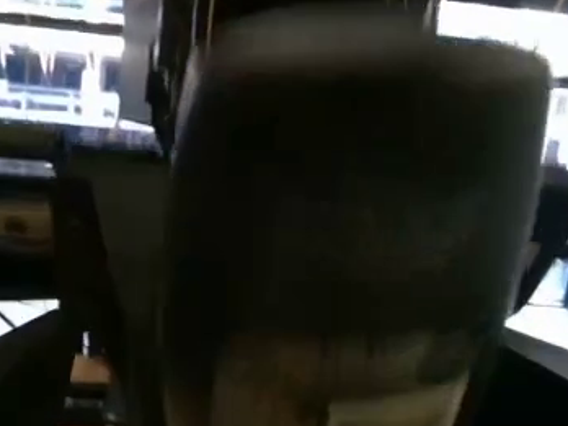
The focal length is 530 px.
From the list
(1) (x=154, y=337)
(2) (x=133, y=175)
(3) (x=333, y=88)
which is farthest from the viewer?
(2) (x=133, y=175)

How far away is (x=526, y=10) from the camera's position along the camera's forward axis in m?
3.698

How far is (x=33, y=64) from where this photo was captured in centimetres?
305.9

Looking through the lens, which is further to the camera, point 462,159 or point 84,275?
point 84,275

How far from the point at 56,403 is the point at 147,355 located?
0.019 m

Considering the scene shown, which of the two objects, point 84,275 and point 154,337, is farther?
point 84,275

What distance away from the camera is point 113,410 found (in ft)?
1.905

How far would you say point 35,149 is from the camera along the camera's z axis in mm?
135

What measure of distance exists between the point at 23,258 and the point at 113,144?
0.058 m

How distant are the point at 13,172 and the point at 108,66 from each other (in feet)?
10.822

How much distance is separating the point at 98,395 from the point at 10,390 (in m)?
0.602

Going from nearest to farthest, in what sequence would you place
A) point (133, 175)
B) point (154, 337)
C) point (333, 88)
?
point (333, 88)
point (154, 337)
point (133, 175)

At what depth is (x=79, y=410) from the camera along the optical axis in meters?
0.572

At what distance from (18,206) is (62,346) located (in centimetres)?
6.5

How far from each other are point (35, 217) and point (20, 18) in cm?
342.2

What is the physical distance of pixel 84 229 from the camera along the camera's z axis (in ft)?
0.420

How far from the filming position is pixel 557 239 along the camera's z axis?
174 mm

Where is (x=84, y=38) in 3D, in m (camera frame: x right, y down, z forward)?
(-1.213, -1.060, 3.092)

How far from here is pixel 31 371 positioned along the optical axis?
78 millimetres

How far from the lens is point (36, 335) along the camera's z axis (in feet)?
0.269

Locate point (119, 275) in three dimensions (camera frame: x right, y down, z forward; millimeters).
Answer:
(-35, 13, 109)

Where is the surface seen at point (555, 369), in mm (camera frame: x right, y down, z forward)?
(38, 22, 80)

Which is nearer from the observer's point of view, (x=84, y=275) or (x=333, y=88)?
(x=333, y=88)
